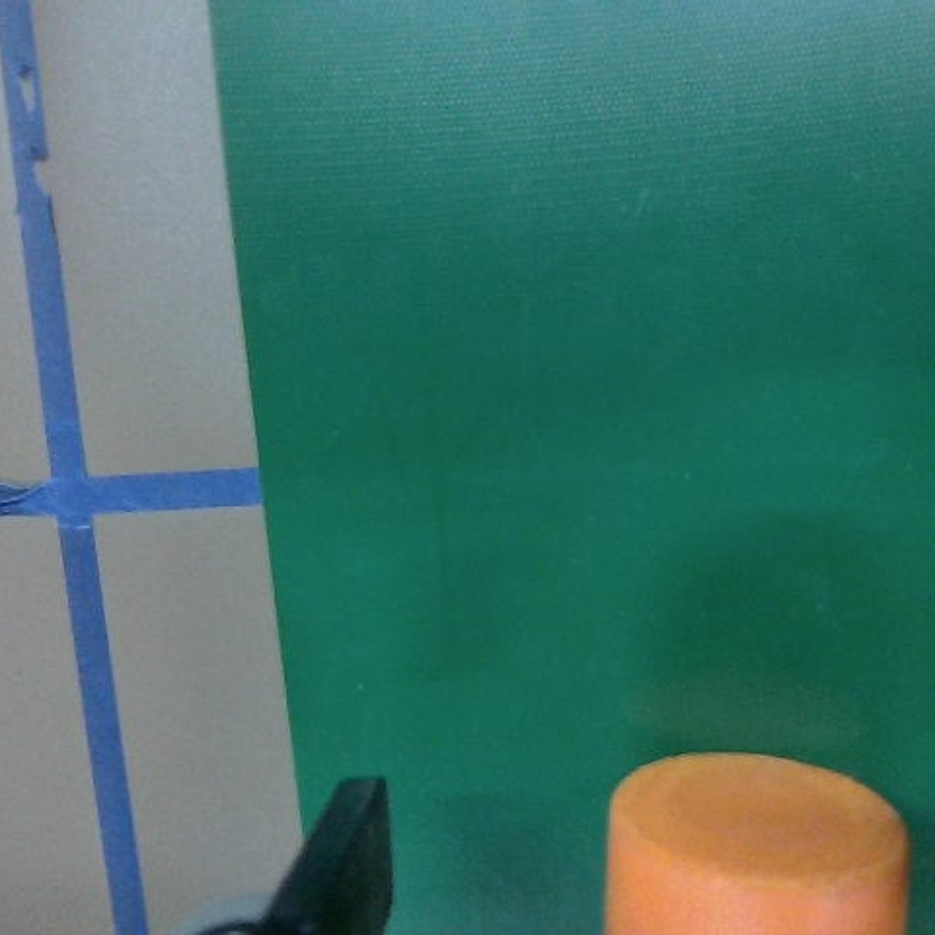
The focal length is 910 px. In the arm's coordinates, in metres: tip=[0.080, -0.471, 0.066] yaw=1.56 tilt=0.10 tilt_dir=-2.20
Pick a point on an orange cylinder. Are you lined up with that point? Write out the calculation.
Orange cylinder: at (729, 842)
Going straight down, the gripper lands at: (658, 793)
Gap right in the picture ≈ 0.011 m
Gap up in the picture ≈ 0.003 m
Picture right, in the arm's axes = (cos(yaw), sin(yaw)) = (cos(1.56), sin(1.56)) = (0.011, 1.000)
Picture up, in the arm's axes = (-sin(yaw), cos(yaw)) = (-1.000, 0.011)
Move = gap right × picture right + gap up × picture up = 0.011 × (0.011, 1.000) + 0.003 × (-1.000, 0.011) = (-0.003, 0.011) m
Target = tip + move = (0.080, -0.471) + (-0.003, 0.011) = (0.077, -0.460) m
Length of the move = √((-0.003)² + 0.011²) = 0.011 m
Lined up (within 0.02 m)? 0.011 < 0.02, so yes
